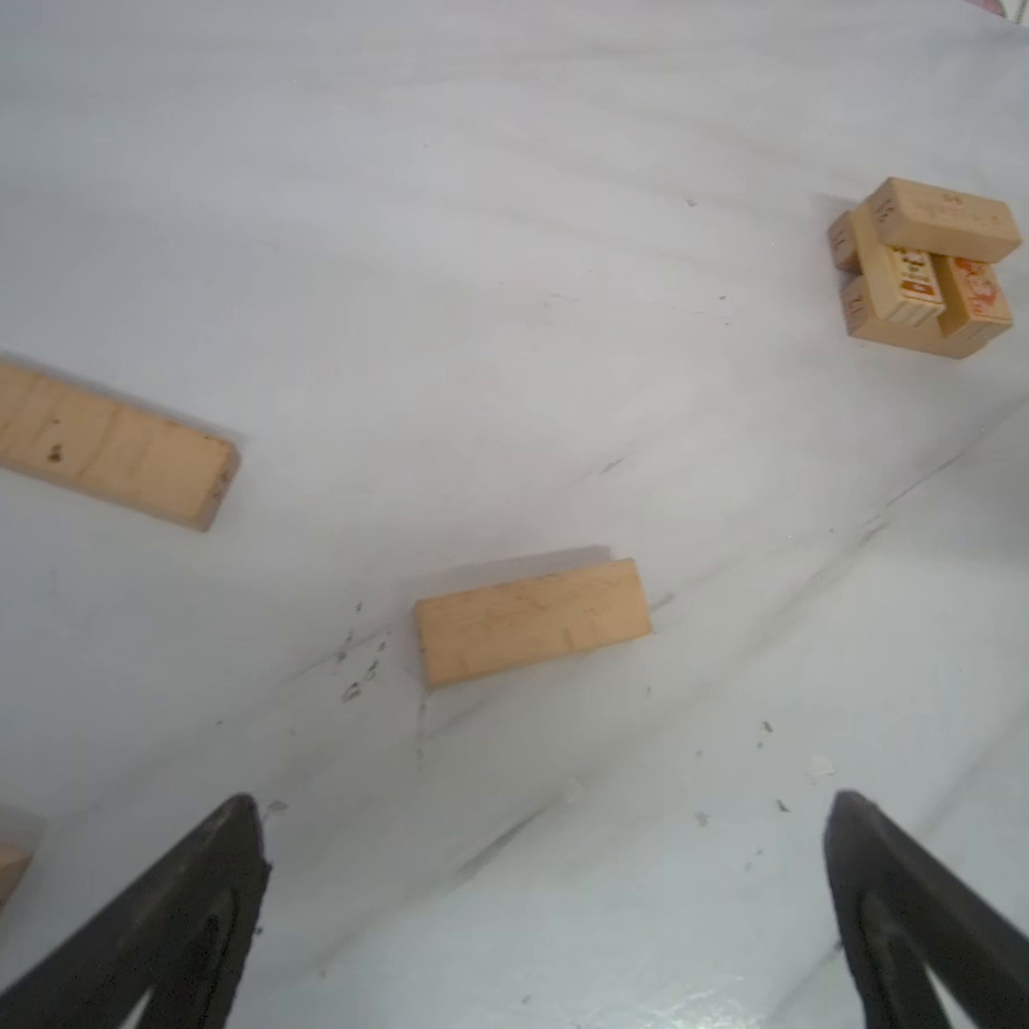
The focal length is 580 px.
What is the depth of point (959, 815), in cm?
22.1
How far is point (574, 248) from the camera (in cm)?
25.8
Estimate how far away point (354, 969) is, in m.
0.154
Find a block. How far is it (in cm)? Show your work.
Location: (8, 416)
Opposite edges: (59, 484), (89, 390)
Size in pixels = √((89 − 59)² + (484 − 390)²) = 99 px
True size ≈ 2.7 cm
Depth = focal length × true size ÷ size in pixels = 580 × 2.7 ÷ 99 = 15.8 cm
